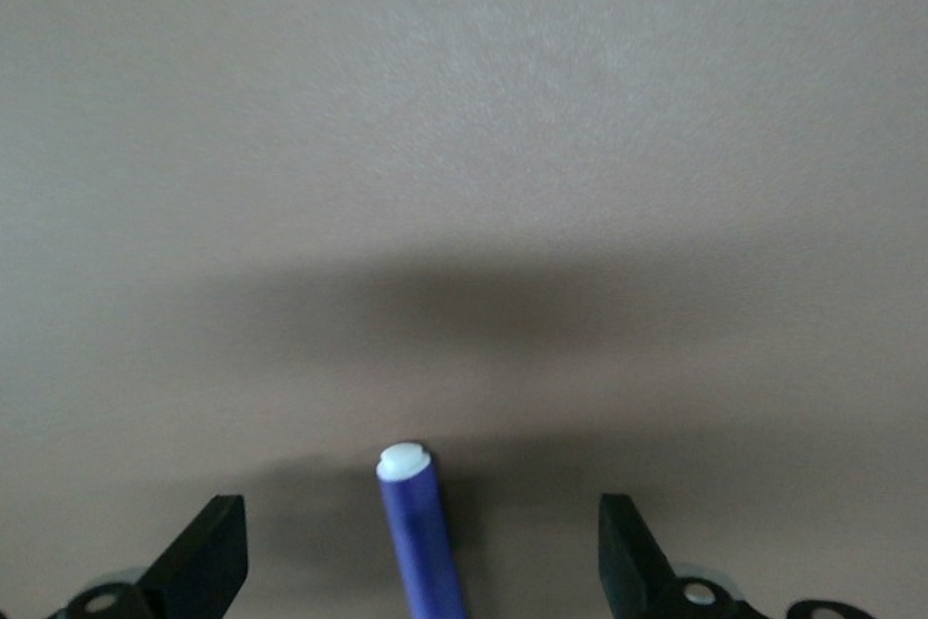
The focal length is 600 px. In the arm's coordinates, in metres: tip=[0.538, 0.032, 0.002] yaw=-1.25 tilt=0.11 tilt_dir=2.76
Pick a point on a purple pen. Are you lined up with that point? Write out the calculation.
Purple pen: at (421, 542)
Spot straight below the gripper: (423, 508)
Offset right in the picture ≈ 0.000 m
Offset up in the picture ≈ -0.010 m
Picture right, in the arm's axes = (cos(yaw), sin(yaw)) = (cos(-1.25), sin(-1.25)) = (0.315, -0.949)
Picture up, in the arm's axes = (-sin(yaw), cos(yaw)) = (0.949, 0.315)
Move = offset right × picture right + offset up × picture up = 0.000 × (0.315, -0.949) + (-0.010) × (0.949, 0.315) = (-0.009, -0.003) m
Target = tip + move = (0.538, 0.032) + (-0.009, -0.003) = (0.529, 0.029) m
Distance to move = √((-0.009)² + (-0.003)²) = 0.009 m
Lined up (within 0.02 m)? 0.009 < 0.02, so yes
